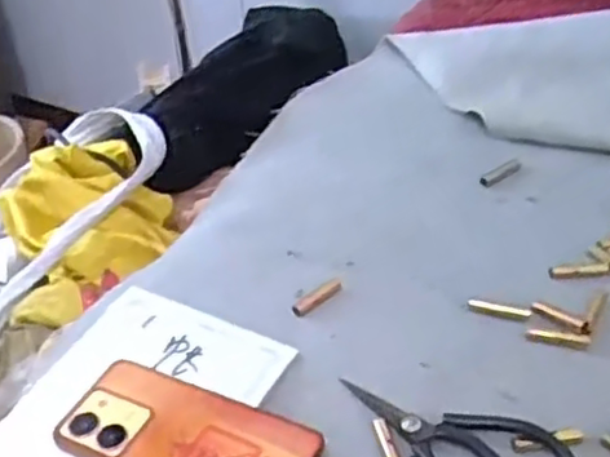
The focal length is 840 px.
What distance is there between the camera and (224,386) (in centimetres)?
55.9

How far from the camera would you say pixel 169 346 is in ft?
1.932

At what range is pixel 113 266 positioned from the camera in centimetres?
84.2

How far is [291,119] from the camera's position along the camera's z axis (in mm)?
770

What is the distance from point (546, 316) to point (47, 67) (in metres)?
1.022

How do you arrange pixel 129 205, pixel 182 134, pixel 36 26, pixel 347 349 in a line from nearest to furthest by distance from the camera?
pixel 347 349, pixel 129 205, pixel 182 134, pixel 36 26

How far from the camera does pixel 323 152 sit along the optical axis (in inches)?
29.05

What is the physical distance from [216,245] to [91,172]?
0.304 metres

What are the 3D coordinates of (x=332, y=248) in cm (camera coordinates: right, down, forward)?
(2.2, 1.6, 67.7)

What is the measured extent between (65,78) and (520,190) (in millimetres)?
880

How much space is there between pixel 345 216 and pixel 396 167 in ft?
0.232

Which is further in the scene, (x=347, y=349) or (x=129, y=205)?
(x=129, y=205)

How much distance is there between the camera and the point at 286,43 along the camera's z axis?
0.975m

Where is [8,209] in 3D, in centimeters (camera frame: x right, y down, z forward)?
(-33.1, -2.1, 92.1)

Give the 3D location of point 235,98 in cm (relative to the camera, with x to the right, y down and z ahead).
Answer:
(-8.1, -15.1, 98.4)

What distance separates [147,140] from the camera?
92.2 centimetres

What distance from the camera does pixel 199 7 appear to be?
3.665 ft

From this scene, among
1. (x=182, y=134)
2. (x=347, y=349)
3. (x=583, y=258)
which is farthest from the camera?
(x=182, y=134)

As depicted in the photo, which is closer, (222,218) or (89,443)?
(89,443)

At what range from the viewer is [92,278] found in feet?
2.777

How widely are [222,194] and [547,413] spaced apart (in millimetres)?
320

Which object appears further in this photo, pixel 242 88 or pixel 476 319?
pixel 242 88

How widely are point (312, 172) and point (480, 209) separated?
14.3cm
